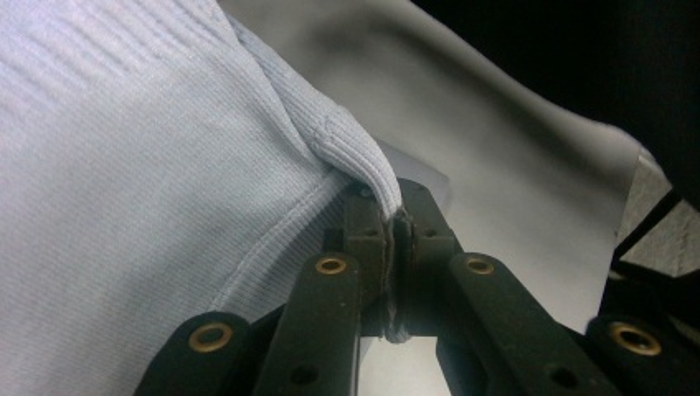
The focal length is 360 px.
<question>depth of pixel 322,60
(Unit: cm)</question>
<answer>19.0 centimetres</answer>
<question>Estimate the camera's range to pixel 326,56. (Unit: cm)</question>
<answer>19.1 centimetres</answer>
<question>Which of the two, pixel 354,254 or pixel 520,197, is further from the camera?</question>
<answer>pixel 520,197</answer>
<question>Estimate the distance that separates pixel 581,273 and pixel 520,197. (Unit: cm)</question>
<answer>4.9 centimetres</answer>
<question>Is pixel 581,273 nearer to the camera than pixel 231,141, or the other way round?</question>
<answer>pixel 231,141</answer>
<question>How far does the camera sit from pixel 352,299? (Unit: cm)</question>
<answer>6.4 centimetres</answer>
